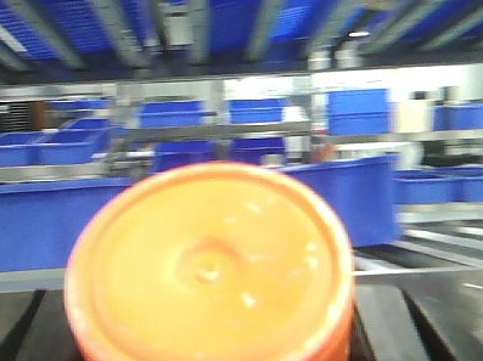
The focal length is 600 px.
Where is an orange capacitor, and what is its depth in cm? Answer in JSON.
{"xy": [211, 304], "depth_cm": 9.0}
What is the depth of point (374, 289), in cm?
10.8
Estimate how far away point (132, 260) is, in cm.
9.7
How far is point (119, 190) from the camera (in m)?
0.933
